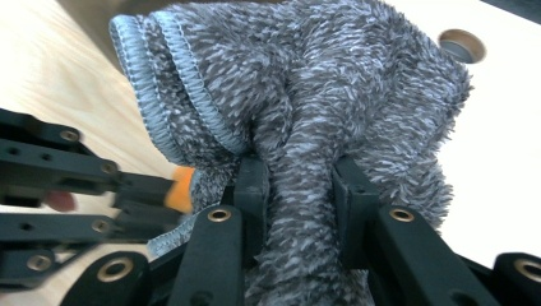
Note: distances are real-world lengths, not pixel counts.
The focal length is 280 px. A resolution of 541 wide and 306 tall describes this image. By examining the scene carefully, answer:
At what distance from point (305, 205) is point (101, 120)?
23.0 cm

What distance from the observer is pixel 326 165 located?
0.086 metres

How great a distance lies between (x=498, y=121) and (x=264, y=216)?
0.922ft

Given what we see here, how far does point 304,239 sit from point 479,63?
0.315 meters

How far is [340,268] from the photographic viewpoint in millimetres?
77

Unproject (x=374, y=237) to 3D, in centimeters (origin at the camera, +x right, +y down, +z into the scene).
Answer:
(2.7, 2.2, 7.1)

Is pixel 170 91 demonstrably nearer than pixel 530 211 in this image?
Yes

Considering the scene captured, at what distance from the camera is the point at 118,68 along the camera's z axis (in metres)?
0.251

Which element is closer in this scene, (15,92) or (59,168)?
(59,168)

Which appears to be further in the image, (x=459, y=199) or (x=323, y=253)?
(x=459, y=199)

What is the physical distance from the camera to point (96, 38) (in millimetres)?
211

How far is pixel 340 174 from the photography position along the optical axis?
8.3 cm

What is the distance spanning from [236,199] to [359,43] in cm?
6.8

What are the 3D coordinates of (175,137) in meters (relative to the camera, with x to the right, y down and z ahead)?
(-0.029, -0.005, 0.084)

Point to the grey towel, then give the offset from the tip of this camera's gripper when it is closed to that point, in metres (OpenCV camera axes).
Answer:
(306,83), offset (0.003, -0.030, -0.020)

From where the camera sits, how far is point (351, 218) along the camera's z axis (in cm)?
7.4

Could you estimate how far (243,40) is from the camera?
8.9 cm

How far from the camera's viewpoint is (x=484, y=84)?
0.272m
